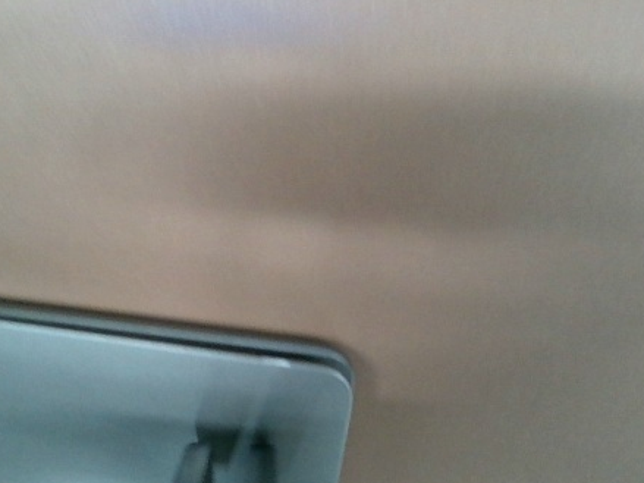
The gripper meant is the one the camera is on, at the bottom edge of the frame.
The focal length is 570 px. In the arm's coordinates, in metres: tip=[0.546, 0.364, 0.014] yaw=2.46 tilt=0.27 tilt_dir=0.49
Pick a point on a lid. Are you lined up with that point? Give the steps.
Lid: pixel (19, 404)
Spot straight below the gripper: (236, 464)
Error right in the picture ≈ -0.065 m
Error up in the picture ≈ 0.017 m
Picture right, in the arm's axes = (cos(yaw), sin(yaw)) = (cos(2.46), sin(2.46)) = (-0.777, 0.630)
Picture up, in the arm's axes = (-sin(yaw), cos(yaw)) = (-0.630, -0.777)
Move = error right × picture right + error up × picture up = -0.065 × (-0.777, 0.630) + 0.017 × (-0.630, -0.777) = (0.040, -0.054) m
Target = tip + move = (0.546, 0.364) + (0.040, -0.054) = (0.586, 0.310) m
Length of the move = √(0.040² + (-0.054)²) = 0.067 m
Lined up (within 0.02 m)? 0.067 ≥ 0.02, so no
